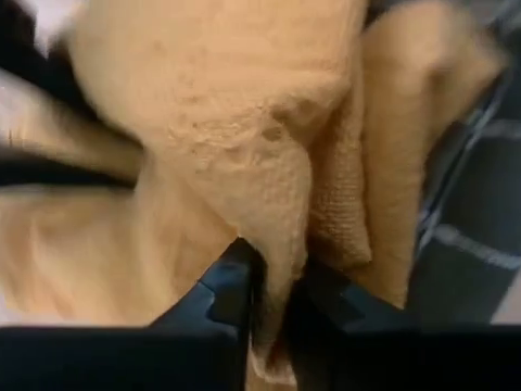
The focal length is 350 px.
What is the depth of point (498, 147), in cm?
13.4
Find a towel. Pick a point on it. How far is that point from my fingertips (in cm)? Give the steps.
Where the fingertips would meet: at (263, 257), depth ≈ 10.9 cm
Towel: at (287, 109), depth ≈ 9.0 cm
Forward = object depth - fingertip depth = 9.0 - 10.9 = -1.9 cm
Right of the fingertips ≈ 0.4 cm
Down from the fingertips ≈ -4.1 cm
Total distance = sqrt(forward^2 + right^2 + down^2) = sqrt((-1.9)^2 + 0.4^2 + (-4.1)^2) = 4.5 cm
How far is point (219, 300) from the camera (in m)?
0.07
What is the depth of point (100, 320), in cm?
16.8
